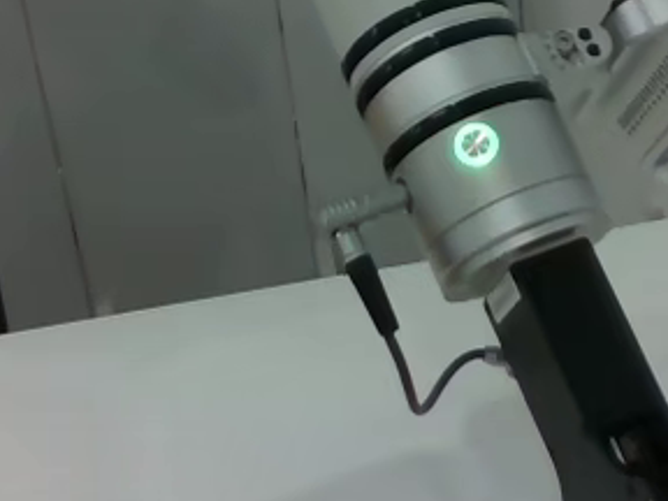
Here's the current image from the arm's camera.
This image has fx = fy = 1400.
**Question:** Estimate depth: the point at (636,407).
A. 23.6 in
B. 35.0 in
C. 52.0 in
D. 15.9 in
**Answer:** D.

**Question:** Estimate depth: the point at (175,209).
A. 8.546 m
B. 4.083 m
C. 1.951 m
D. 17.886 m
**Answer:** C.

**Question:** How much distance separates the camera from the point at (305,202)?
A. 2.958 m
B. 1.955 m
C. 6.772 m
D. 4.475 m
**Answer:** B.

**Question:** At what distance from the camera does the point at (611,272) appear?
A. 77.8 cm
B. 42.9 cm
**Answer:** A.

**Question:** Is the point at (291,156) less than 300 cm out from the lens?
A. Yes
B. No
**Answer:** A.

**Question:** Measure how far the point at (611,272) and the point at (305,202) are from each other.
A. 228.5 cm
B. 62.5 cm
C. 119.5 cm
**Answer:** C.

